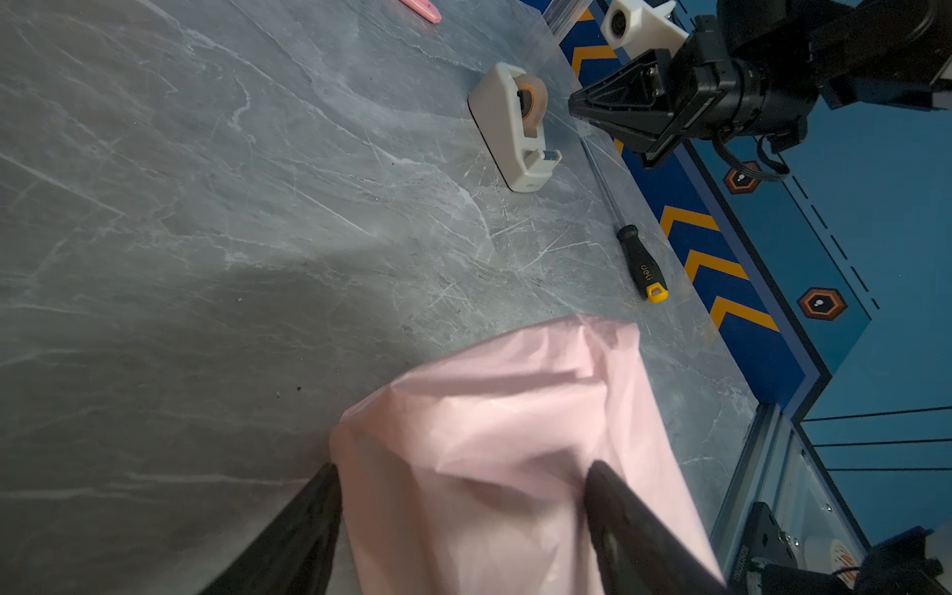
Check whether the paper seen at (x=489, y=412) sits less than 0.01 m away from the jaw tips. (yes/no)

no

